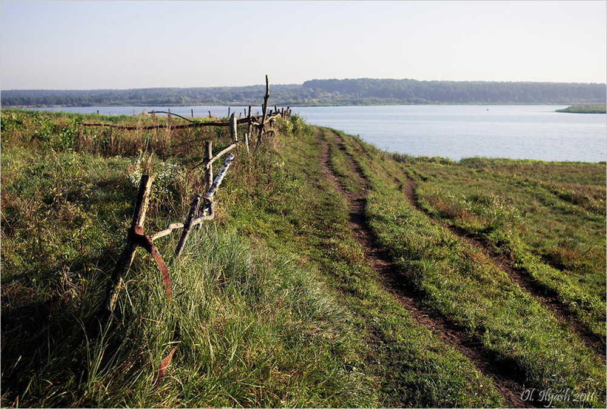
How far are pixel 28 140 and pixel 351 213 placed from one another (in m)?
10.9

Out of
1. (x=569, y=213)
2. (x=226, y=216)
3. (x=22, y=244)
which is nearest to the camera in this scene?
(x=22, y=244)

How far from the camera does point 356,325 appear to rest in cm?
473

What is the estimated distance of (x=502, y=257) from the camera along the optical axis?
8.70m

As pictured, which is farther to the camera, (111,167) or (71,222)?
(111,167)

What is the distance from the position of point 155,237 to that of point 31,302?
1298 mm

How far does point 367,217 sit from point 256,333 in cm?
660

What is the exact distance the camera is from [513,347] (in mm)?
4734

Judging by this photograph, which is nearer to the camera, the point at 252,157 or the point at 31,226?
the point at 31,226

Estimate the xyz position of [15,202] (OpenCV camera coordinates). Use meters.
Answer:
(-4.94, -0.04, 6.41)

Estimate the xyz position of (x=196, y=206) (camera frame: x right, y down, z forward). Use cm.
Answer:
(-112, 2, 389)

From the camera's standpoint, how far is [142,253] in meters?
3.45

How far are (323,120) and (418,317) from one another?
67863 mm

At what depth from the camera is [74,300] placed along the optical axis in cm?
311

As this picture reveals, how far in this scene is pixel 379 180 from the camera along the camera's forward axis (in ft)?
47.3

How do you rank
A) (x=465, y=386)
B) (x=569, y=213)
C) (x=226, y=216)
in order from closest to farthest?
(x=465, y=386)
(x=226, y=216)
(x=569, y=213)

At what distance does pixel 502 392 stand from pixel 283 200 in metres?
6.36

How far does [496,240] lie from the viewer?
941cm

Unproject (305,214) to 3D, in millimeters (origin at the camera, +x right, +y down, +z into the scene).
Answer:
(52, 238, 9164)

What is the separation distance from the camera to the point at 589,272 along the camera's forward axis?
8.78 m

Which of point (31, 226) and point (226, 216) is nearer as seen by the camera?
point (31, 226)

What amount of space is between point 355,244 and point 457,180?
1547cm

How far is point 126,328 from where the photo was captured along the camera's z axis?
2871 mm
